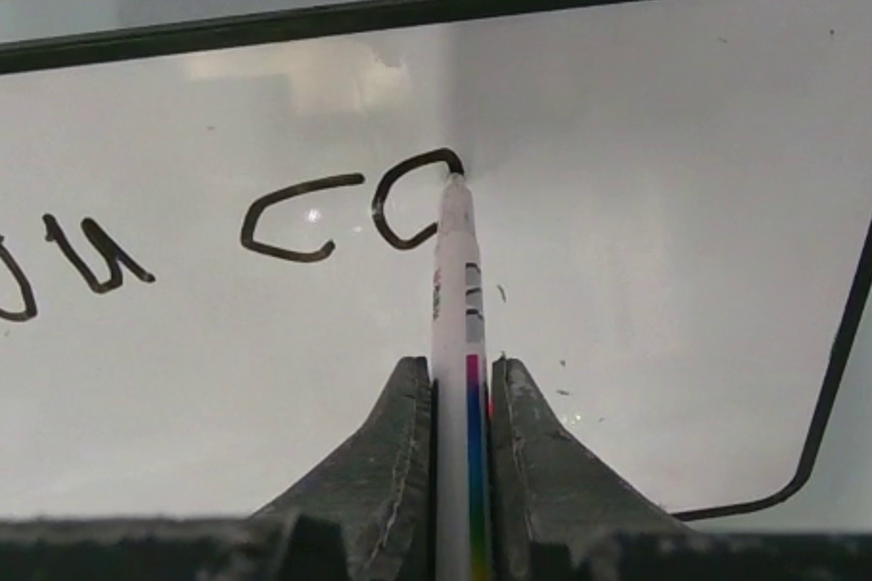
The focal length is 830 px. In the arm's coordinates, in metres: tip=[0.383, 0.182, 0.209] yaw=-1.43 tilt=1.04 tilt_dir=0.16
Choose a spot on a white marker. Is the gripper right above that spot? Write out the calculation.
White marker: pixel (457, 288)
Spot straight below the gripper: (486, 394)
Error right in the picture ≈ -0.002 m
Error up in the picture ≈ 0.016 m
Picture right, in the arm's axes = (cos(yaw), sin(yaw)) = (cos(-1.43), sin(-1.43)) = (0.140, -0.990)
Picture up, in the arm's axes = (-sin(yaw), cos(yaw)) = (0.990, 0.140)
Move = error right × picture right + error up × picture up = -0.002 × (0.140, -0.990) + 0.016 × (0.990, 0.140) = (0.016, 0.004) m
New position = tip + move = (0.383, 0.182) + (0.016, 0.004) = (0.399, 0.186) m
Distance to move = √(0.016² + 0.004²) = 0.016 m
Lined up (within 0.02 m)? 0.016 < 0.02, so yes
